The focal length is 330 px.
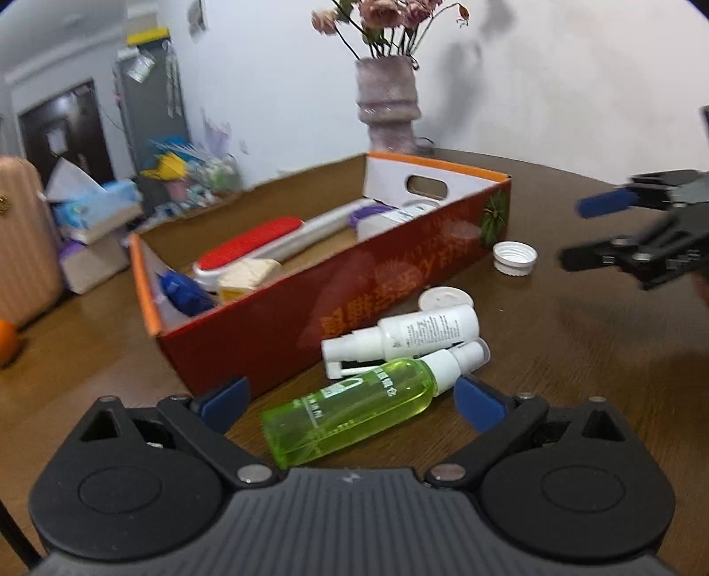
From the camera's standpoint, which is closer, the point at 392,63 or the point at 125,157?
the point at 392,63

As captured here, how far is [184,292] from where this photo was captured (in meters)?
0.227

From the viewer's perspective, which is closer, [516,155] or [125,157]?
[516,155]

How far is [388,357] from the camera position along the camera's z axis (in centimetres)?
18.8

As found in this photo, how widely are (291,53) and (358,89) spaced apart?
760 mm

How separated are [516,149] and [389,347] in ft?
2.221

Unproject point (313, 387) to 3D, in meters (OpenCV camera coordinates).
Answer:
(-0.024, 0.055, 0.193)

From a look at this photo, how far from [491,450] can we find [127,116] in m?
3.088

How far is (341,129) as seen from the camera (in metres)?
1.083

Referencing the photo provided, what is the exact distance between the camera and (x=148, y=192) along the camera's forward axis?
246.3cm

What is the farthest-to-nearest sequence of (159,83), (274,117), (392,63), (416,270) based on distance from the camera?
(159,83)
(274,117)
(392,63)
(416,270)

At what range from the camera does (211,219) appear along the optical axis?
0.336 m

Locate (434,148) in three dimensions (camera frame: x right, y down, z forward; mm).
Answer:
(209, -380, 778)

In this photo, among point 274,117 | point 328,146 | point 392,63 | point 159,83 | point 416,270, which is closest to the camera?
point 416,270

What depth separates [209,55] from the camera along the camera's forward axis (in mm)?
1540

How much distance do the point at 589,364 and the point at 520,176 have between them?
1.528 feet

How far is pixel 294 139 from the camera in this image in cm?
131.6

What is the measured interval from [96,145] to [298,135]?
12.018 ft

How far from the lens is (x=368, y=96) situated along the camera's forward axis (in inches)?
22.96

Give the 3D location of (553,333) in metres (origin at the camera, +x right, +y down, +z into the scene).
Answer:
(0.141, 0.027, 0.202)

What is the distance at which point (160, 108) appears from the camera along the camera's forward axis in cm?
212.9

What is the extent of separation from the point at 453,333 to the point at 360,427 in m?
0.079

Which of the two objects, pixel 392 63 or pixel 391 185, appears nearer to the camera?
pixel 391 185
